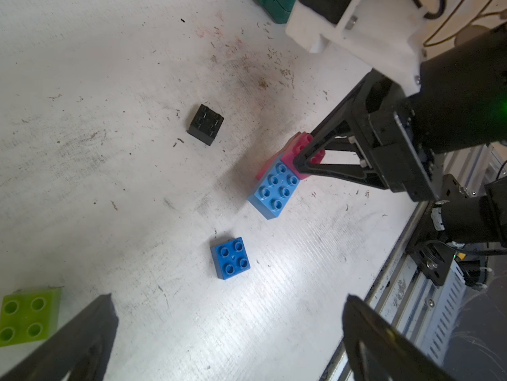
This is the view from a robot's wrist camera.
Along the tool's pointing axis, how far past the tip is the lime green brick at (29, 310) in cm? Answer in JSON.
Answer:
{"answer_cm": 4.8}
For the next grasp on the lime green brick at (29, 310), shift left or shift right? Answer in JSON.
Answer:
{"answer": "left"}
Where is the lime green brick at (29, 310) vertically relative to where my hand is pointing, in the wrist camera image in cm? Answer in JSON. Positive means up.
Answer:
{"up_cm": -7.1}
